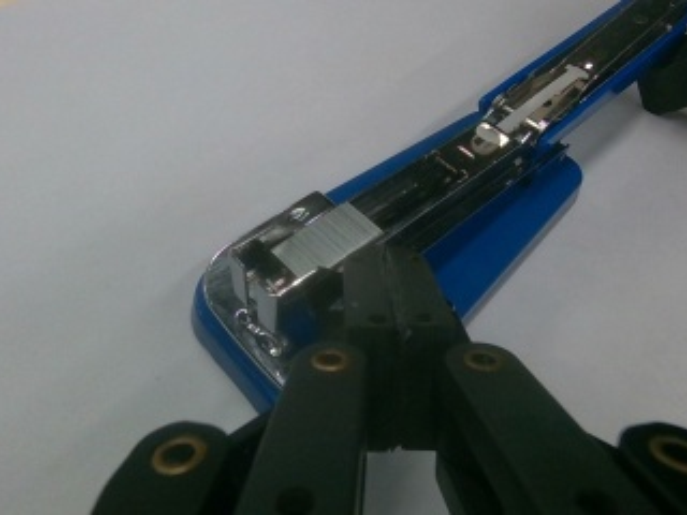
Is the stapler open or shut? The stapler is open.
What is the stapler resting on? The stapler is resting on a plain, pale surface.
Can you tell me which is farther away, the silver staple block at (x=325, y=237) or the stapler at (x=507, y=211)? stapler
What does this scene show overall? A blue and silver metal stapler lies on a plain pale surface, with a strip of staples visible inside it. Dark gripper fingers with brass-coloured pivot rings reach in from the bottom of the view.
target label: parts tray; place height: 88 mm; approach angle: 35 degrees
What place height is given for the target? The place height given is 88 mm.
